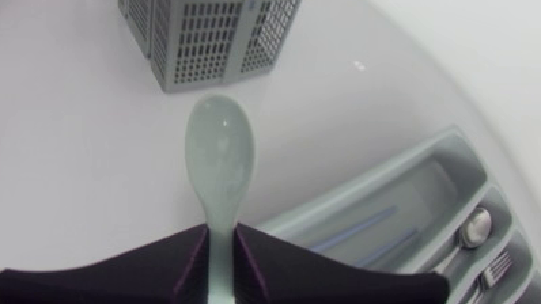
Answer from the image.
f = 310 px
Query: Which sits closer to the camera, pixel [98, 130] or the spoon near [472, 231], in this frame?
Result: That would be pixel [98, 130].
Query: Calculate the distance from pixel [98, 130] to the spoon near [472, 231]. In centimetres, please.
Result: approx 42.0 cm
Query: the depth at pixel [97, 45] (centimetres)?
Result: Roughly 31.6 cm from the viewpoint.
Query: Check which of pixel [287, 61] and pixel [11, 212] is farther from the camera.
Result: Pixel [287, 61] is deeper.
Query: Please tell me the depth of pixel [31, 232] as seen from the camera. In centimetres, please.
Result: Roughly 17.9 cm from the viewpoint.
